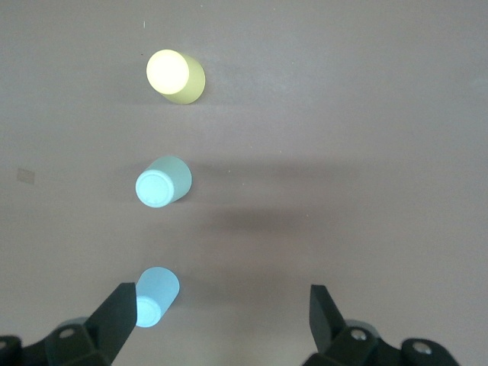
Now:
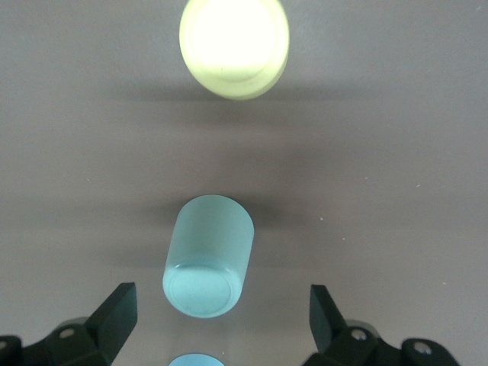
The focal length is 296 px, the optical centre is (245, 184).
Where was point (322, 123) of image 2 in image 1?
[226, 115]
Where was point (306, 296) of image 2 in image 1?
[226, 223]
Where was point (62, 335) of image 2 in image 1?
on the gripper
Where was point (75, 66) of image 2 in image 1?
[101, 85]
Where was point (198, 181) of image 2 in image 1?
[161, 146]
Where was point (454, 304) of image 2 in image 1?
[318, 230]
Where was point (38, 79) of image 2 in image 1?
[82, 91]
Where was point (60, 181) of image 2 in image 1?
[86, 146]
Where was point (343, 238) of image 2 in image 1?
[244, 183]
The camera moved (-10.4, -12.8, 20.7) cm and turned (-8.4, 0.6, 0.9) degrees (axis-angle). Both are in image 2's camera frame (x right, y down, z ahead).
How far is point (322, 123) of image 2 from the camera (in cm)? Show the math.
Same point in image 1: (226, 115)
Lens distortion: small
Corrected for the turn = (226, 115) rotated by (8.4, -0.6, -0.9) degrees = (220, 68)
Disparity in x = 220 - 322 = -102 px
Pixels from centre = 220 - 245 = -25 px
Depth = (focal length × move right - pixels from centre × move ahead) / disparity = (296 × (-10.4) - (-25) × 20.7) / (-102) = (-3078.4 - (-517.5)) / (-102) = -2560.9 / (-102) = 25.1 cm
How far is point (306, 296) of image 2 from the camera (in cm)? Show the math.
Same point in image 1: (226, 223)
Lens distortion: small
Corrected for the turn = (226, 223) rotated by (8.4, -0.6, -0.9) degrees = (223, 180)
Disparity in y = 180 - 296 = -116 px
Pixels from centre = 180 - 184 = -4 px
Depth = (focal length × move down - pixels from centre × move ahead) / disparity = (296 × (-12.8) - (-4) × 20.7) / (-116) = (-3788.8 - (-82.8)) / (-116) = -3706 / (-116) = 31.9 cm
